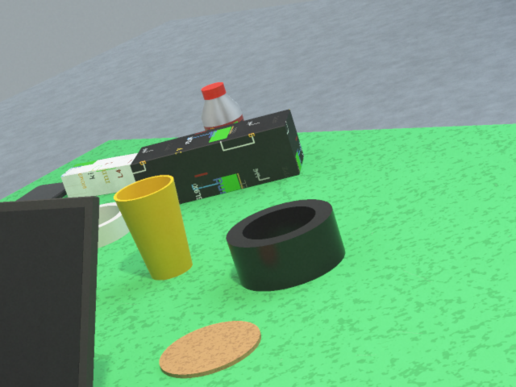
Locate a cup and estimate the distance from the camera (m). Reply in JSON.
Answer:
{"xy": [156, 225], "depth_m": 1.287}

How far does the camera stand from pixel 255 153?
1.510m

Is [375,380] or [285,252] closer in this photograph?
[375,380]

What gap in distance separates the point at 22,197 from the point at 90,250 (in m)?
0.768

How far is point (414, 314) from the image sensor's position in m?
1.059

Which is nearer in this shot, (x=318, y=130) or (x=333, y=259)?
(x=333, y=259)

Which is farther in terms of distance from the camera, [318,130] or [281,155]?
[318,130]

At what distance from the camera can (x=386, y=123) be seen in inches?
166.72

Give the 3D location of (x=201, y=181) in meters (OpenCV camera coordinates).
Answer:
(-0.070, -0.014, 1.531)

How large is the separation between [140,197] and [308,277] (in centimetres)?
23.9

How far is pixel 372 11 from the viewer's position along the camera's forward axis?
607.4 centimetres

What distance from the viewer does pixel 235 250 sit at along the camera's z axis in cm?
120.6

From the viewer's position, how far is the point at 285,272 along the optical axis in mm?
1187

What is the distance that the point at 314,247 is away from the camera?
118.8 centimetres

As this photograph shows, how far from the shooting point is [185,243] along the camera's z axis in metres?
1.316

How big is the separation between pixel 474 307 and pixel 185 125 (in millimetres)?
4054

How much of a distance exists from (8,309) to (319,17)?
17.631ft

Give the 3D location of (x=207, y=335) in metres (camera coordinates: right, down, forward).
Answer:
(-0.046, 0.130, 1.135)
